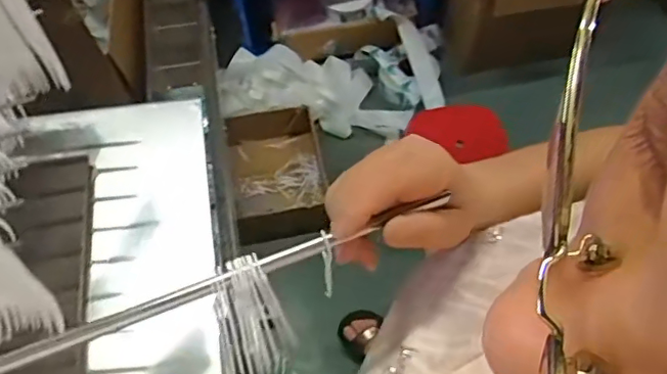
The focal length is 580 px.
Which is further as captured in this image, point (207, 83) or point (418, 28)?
point (418, 28)

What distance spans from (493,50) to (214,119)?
92.6 centimetres

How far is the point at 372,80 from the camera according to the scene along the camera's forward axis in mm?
1853

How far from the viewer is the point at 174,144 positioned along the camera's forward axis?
1.795 feet

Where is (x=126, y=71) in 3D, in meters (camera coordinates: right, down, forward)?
(-0.513, -0.287, 1.448)

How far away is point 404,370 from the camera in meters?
0.323

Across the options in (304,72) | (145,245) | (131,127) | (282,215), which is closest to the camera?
(145,245)

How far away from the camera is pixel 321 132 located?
182.8 centimetres

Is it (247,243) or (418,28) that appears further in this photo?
(418,28)

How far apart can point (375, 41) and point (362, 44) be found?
0.044 metres

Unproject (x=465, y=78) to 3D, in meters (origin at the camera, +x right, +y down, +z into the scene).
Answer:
(0.449, -0.369, 1.978)

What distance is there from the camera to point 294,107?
1776 millimetres

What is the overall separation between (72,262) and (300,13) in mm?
1640

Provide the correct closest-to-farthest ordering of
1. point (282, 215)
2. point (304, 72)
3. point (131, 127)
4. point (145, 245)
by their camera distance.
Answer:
point (145, 245)
point (131, 127)
point (282, 215)
point (304, 72)

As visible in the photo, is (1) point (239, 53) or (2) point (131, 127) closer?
(2) point (131, 127)

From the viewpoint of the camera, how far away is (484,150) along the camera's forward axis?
5.114 feet

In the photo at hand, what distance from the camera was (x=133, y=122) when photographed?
0.562m

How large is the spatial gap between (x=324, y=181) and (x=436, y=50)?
0.601m

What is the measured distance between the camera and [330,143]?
1835mm

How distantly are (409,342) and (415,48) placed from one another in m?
1.692

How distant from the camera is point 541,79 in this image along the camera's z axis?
1962 millimetres

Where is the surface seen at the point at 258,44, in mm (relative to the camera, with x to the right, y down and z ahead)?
(-245, -465, 1904)

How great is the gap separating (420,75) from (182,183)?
59.55 inches
